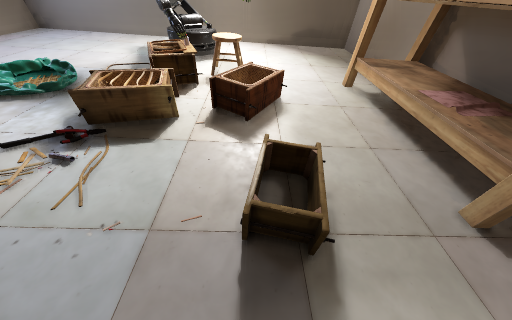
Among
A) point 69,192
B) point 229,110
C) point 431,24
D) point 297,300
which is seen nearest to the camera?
point 297,300

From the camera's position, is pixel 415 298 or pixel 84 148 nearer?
pixel 415 298

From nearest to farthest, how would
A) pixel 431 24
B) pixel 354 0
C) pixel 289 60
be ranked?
1. pixel 431 24
2. pixel 289 60
3. pixel 354 0

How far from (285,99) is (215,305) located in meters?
1.31

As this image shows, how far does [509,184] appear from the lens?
0.61 metres

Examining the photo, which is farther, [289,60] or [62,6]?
[62,6]

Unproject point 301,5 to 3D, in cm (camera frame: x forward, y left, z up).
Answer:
(255.9, -62.1, 210.8)

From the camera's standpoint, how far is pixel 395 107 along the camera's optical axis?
1.45 metres

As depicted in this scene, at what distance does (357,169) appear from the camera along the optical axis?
2.981ft

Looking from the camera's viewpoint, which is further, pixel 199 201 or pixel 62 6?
pixel 62 6

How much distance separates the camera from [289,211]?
0.53m

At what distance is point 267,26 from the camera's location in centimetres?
271.6

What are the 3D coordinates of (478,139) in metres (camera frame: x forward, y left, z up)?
(0.711, -0.844, 0.078)

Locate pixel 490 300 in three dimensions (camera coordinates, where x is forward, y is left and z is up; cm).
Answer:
(53.7, -67.2, -40.2)

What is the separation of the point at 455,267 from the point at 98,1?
4162 mm

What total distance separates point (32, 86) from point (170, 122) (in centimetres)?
103.9

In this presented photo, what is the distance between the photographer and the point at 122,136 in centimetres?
98.7

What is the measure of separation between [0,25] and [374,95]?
432.2cm

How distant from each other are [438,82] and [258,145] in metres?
1.23

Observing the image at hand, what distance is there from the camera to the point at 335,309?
0.50m

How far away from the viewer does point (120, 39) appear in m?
2.50

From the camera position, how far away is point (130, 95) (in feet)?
3.29

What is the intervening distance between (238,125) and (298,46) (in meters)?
2.40
